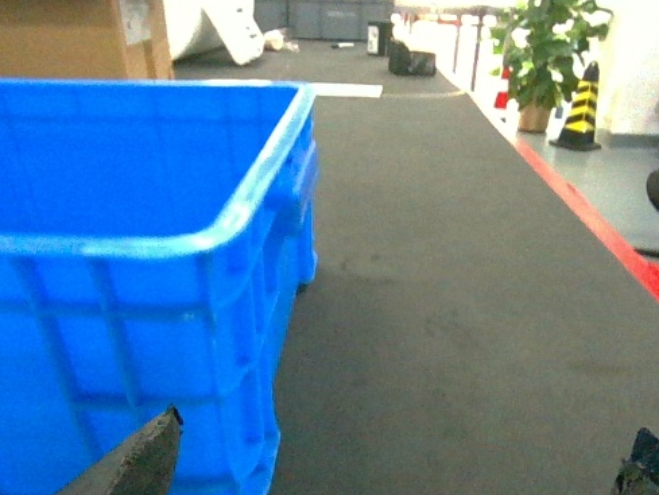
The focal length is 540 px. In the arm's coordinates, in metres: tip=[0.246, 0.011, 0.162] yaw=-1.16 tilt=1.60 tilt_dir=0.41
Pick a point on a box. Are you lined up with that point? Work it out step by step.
Box: at (89, 323)
Where the gripper would land if lowered straight down: below the picture
Offset right in the picture ≈ -0.113 m
Offset up in the picture ≈ 0.111 m
Picture right, in the arm's axes = (cos(yaw), sin(yaw)) = (cos(-1.16), sin(-1.16)) = (0.399, -0.917)
Picture up, in the arm's axes = (-sin(yaw), cos(yaw)) = (0.917, 0.399)
Move = offset right · picture right + offset up · picture up = -0.113 · (0.399, -0.917) + 0.111 · (0.917, 0.399) = (0.057, 0.148) m
Target = tip + move = (0.246, 0.011) + (0.057, 0.148) = (0.303, 0.159) m
Length of the move = √(0.057² + 0.148²) = 0.159 m
Lined up (within 0.02 m)? 0.159 ≥ 0.02, so no
